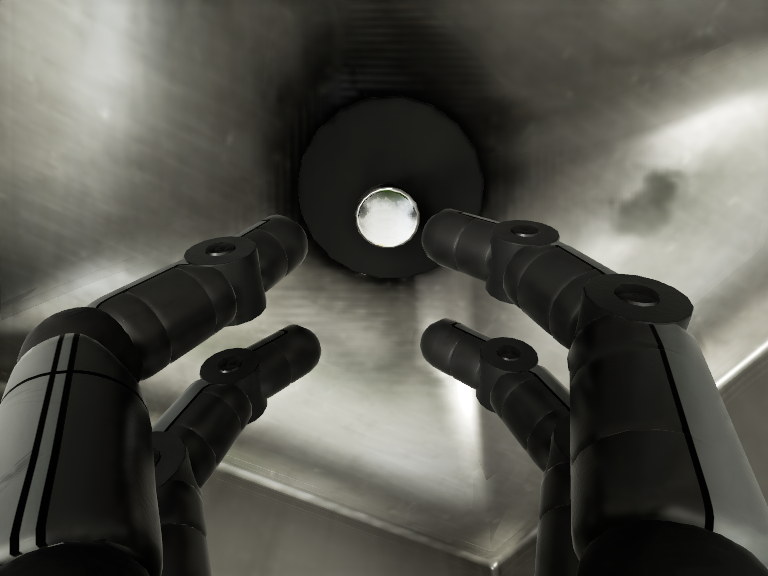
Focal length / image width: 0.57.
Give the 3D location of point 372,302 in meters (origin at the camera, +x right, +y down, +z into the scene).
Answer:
(-0.007, 0.008, 0.252)

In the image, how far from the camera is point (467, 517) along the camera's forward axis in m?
0.345

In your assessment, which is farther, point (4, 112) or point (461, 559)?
point (461, 559)

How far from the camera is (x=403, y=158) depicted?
0.204 meters

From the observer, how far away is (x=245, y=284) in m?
0.101

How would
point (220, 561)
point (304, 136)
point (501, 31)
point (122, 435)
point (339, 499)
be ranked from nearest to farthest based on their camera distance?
1. point (122, 435)
2. point (501, 31)
3. point (304, 136)
4. point (220, 561)
5. point (339, 499)

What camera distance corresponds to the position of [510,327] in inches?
10.05

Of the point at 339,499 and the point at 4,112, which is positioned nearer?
the point at 4,112

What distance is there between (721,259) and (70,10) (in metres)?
0.324

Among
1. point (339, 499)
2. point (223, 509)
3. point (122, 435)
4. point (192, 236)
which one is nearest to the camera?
point (122, 435)

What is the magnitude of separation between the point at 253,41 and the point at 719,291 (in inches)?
10.30

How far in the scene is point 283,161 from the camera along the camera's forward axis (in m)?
0.214

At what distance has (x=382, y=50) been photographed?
18.9 cm

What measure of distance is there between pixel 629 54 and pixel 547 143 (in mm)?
45

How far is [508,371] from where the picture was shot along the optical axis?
11.9 centimetres

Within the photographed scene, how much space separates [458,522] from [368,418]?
0.129m

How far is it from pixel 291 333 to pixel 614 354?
0.095m

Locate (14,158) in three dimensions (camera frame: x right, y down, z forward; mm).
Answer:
(-183, -64, 220)

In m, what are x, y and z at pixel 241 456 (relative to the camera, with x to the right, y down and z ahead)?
(-0.103, 0.122, 0.323)

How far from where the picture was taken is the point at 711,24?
0.178 m

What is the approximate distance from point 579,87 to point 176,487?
206 mm

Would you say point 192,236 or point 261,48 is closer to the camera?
point 261,48

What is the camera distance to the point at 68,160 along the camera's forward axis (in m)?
0.220
